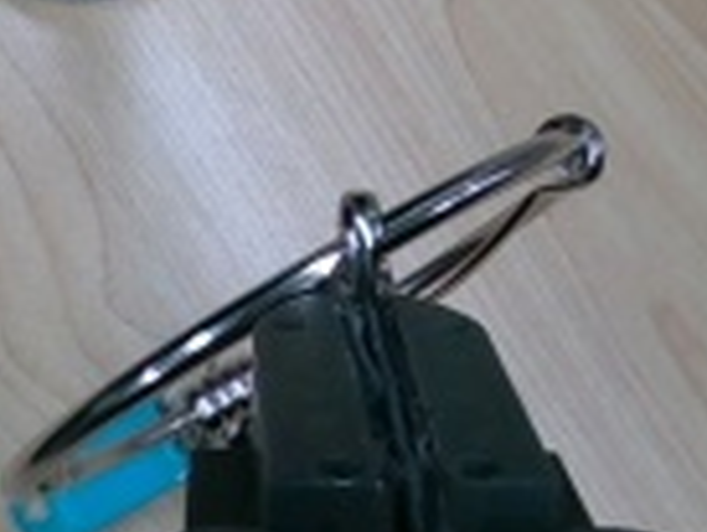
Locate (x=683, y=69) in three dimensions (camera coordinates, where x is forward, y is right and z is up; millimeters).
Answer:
(282, 79, 47)

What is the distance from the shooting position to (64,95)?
256 millimetres

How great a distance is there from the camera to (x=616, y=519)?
258 millimetres

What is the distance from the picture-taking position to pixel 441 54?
0.273 metres

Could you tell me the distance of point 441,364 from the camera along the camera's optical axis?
102 mm

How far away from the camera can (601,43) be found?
11.02 inches

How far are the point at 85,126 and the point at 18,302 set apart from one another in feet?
0.143

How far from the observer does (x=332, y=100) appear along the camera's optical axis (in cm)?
26.7

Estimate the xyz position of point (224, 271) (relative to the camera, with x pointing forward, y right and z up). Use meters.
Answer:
(0.255, -0.030, -0.001)

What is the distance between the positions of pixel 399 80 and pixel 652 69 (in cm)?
6.2

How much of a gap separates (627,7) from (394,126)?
0.217 ft

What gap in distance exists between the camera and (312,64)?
26.7 cm

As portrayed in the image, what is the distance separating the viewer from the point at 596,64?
0.279 meters

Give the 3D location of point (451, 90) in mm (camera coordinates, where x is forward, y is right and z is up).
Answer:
(272, 23, 41)

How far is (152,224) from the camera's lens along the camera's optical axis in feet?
0.833
